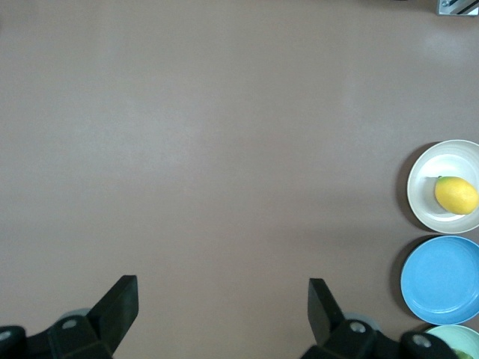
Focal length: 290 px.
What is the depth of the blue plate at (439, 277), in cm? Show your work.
Actual size ≈ 19.7 cm
Opposite edges: (439, 236), (439, 324)
Size in the image = 324 - 236 = 88 px
Distance from the camera = focal length · actual size / size in the image = 290 · 19.7 / 88 = 64.9 cm
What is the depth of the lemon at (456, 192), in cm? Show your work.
Actual size ≈ 7.5 cm
Opposite edges: (456, 176), (456, 213)
Size in the image = 213 - 176 = 37 px
Distance from the camera = focal length · actual size / size in the image = 290 · 7.5 / 37 = 58.8 cm
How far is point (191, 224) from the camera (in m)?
0.620
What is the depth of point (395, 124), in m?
0.619
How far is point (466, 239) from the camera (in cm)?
61.9
